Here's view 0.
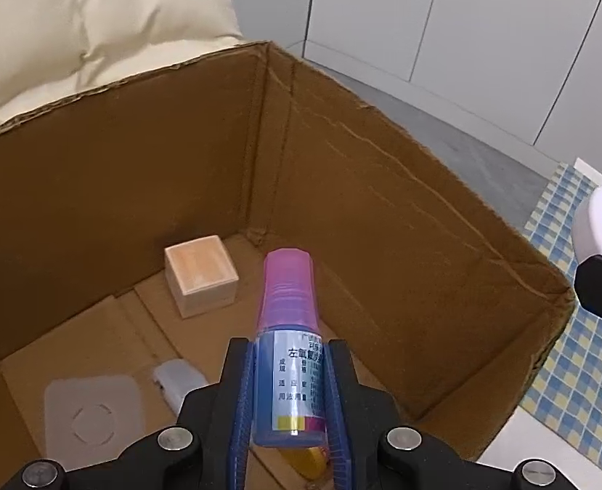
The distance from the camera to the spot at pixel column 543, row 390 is 34.8 centimeters.
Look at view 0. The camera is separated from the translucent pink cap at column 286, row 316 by 12.2 centimeters.
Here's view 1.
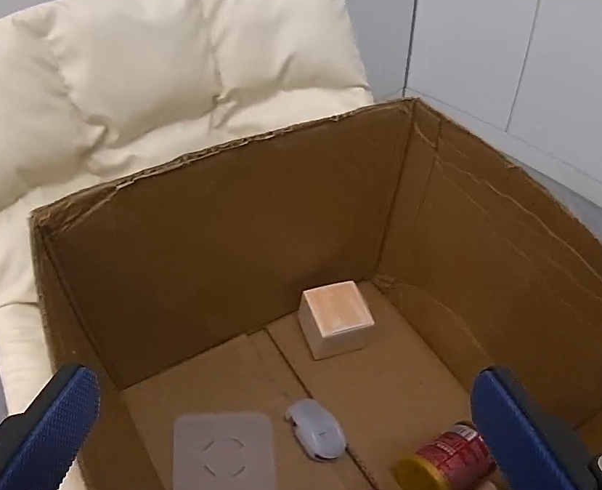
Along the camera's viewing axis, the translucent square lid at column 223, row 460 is 30.8 centimeters out.
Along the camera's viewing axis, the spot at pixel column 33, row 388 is 25.8 centimeters out.
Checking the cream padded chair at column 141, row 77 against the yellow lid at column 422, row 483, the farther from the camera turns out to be the cream padded chair.
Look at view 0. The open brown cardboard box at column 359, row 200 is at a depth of 32.2 centimeters.
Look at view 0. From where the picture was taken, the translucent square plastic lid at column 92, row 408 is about 29.5 centimeters away.
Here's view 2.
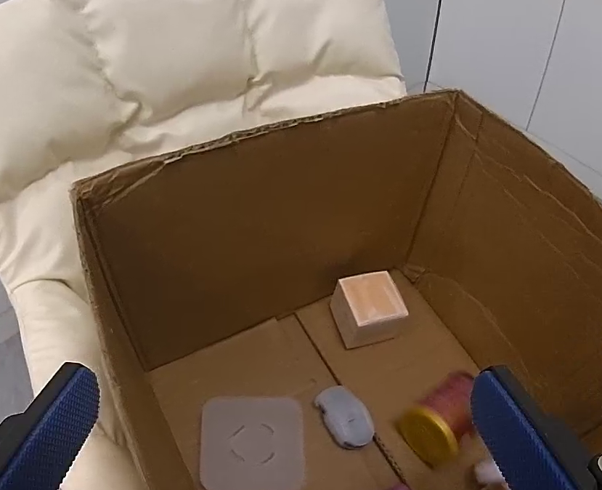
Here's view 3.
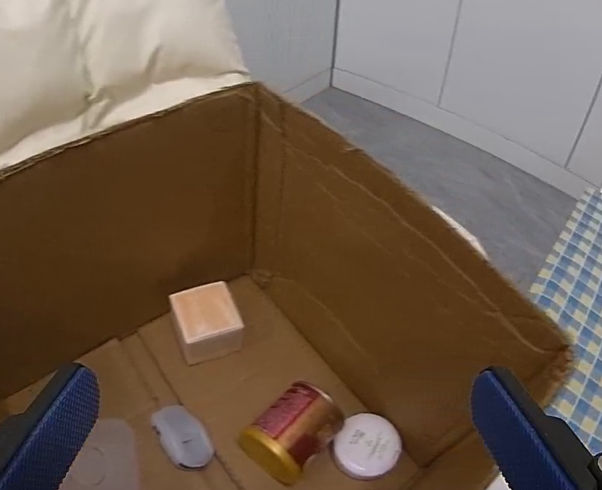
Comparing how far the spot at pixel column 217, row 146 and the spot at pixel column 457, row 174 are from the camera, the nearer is the spot at pixel column 217, row 146.
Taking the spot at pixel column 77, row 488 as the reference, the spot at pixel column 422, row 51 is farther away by 103.7 centimeters.
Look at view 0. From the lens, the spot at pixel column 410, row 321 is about 33.3 centimeters away.
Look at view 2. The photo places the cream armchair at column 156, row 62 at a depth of 39.3 centimeters.
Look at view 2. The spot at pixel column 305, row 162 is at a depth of 29.7 centimeters.
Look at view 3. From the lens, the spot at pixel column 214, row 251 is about 40.0 centimeters away.
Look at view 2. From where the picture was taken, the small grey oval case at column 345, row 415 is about 34.2 centimeters away.
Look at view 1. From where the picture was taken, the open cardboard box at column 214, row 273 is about 33.4 centimeters away.
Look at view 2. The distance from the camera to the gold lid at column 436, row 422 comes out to 30.6 centimeters.
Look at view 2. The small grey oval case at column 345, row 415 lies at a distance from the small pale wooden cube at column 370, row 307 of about 9.5 centimeters.
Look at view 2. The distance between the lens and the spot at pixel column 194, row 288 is 32.3 centimeters.
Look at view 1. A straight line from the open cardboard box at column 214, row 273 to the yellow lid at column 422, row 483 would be 22.6 centimeters long.
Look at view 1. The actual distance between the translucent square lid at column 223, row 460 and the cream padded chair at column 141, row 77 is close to 36.2 centimeters.
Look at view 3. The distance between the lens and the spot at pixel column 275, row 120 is 31.1 centimeters.
